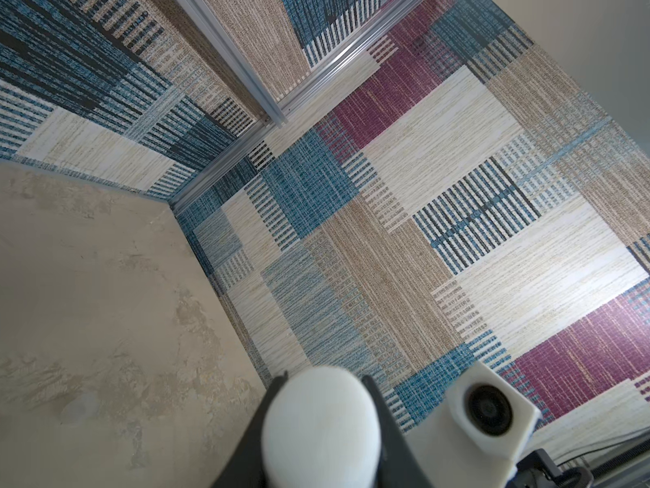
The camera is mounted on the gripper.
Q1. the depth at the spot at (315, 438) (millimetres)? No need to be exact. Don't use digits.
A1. sixty-two millimetres

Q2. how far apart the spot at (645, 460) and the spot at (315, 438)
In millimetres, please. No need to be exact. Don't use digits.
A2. eight hundred twenty-six millimetres

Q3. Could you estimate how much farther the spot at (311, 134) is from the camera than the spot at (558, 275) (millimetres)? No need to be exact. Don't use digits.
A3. one hundred forty-one millimetres

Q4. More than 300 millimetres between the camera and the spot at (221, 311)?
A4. yes

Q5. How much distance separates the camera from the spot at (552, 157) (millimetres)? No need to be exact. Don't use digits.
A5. five hundred eighty-one millimetres

